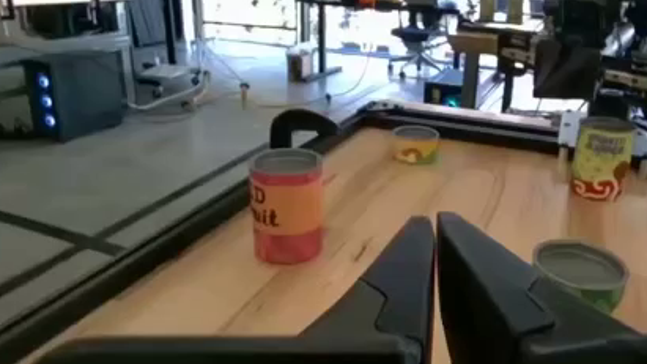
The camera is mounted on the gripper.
| depth of the point at (x=158, y=194) | 2.54 meters. |
| the point at (x=14, y=66) depth (from camera) | 3.28 meters. |
| far object the point at (x=74, y=237) vs the point at (x=241, y=118) | The point at (x=241, y=118). |
| the point at (x=19, y=111) camera depth | 3.36 meters. |
| depth to the point at (x=591, y=172) | 0.55 meters. |
| viewer distance to the point at (x=82, y=14) | 3.60 meters. |
